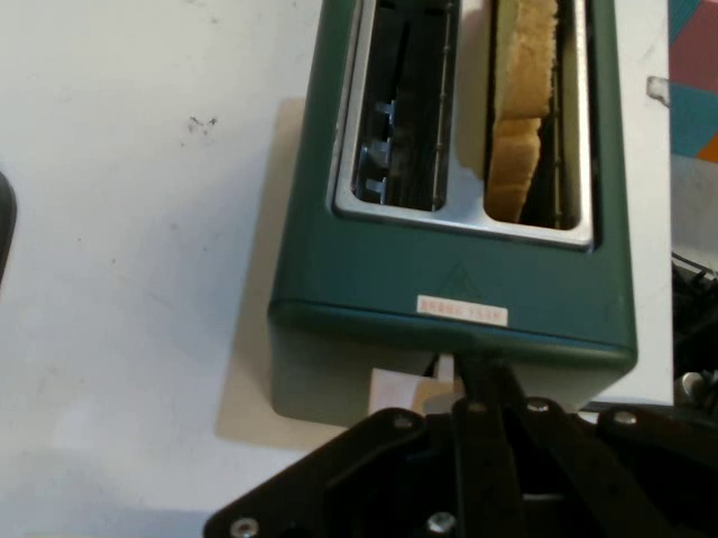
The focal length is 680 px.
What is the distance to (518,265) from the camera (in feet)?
0.753

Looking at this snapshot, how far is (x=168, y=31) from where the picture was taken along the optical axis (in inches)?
18.33

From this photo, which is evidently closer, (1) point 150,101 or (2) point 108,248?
(2) point 108,248

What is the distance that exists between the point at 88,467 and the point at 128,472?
0.065 feet

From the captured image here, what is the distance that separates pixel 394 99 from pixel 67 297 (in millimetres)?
210

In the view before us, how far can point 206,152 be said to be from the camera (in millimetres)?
427

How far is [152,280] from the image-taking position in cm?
38.7

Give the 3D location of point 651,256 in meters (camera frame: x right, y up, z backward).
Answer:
(0.181, 0.008, -0.425)

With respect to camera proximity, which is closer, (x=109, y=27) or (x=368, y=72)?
(x=368, y=72)

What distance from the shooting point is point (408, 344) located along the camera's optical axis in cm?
22.0

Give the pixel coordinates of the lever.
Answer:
[421,392]

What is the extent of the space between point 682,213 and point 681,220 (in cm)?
1.4

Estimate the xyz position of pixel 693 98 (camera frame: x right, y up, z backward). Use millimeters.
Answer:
(518, 265, -1064)

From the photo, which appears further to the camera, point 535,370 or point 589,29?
point 589,29

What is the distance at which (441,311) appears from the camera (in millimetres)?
220

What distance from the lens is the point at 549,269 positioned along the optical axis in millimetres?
230

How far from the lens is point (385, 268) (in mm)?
224

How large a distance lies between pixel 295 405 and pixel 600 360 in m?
0.154
